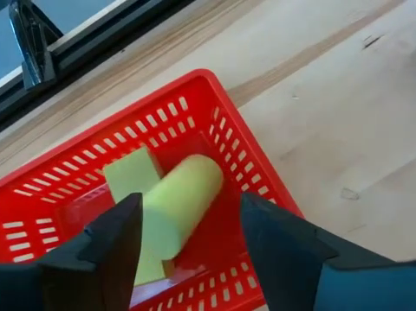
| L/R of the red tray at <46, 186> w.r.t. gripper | left |
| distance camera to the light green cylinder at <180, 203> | 14.7 cm |
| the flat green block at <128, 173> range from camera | 17.0 cm |
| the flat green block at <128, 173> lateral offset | left: 3.5 cm |
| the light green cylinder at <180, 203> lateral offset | left: 0.4 cm |
